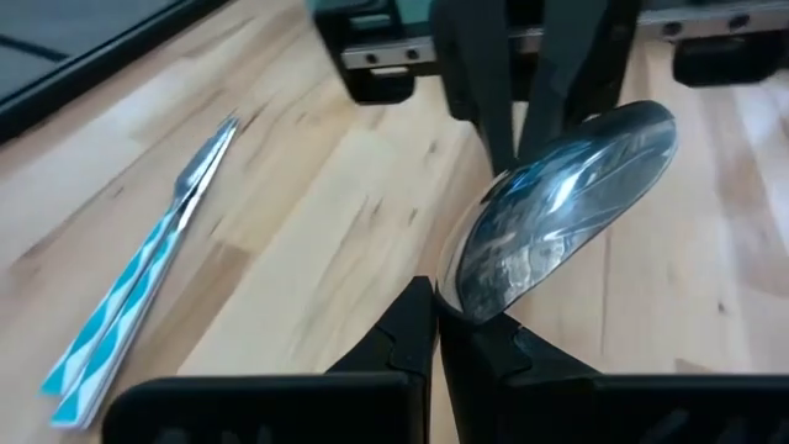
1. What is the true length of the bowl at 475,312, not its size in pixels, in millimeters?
62 mm
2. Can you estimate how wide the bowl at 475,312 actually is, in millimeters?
20 mm
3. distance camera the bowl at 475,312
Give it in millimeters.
77 mm
